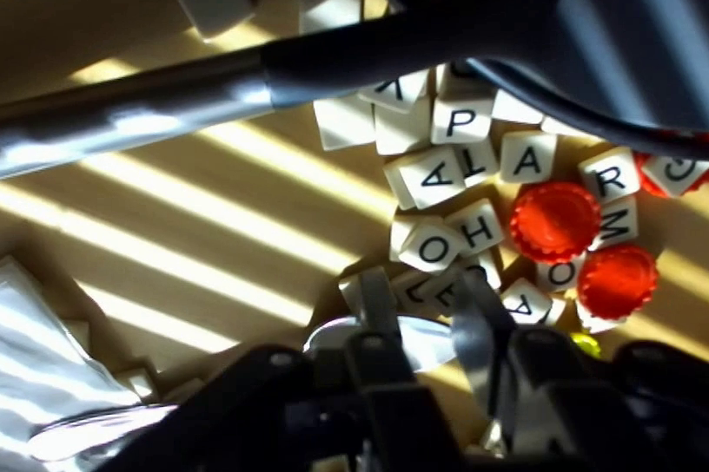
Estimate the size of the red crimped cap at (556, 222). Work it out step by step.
Real span: about 3.2 cm
Edges: (510, 222), (600, 222)
Span in the image = 600 - 510 = 90 px
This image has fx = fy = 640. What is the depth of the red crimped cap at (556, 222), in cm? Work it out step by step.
Depth = focal length * real span / span in the image = 640 * 3.2 / 90 = 22.8 cm
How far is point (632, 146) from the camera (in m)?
0.208
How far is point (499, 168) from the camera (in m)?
0.225
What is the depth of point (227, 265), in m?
0.244
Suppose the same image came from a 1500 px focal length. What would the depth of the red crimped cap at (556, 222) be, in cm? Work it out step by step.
Depth = focal length * real span / span in the image = 1500 * 3.2 / 90 = 53.3 cm
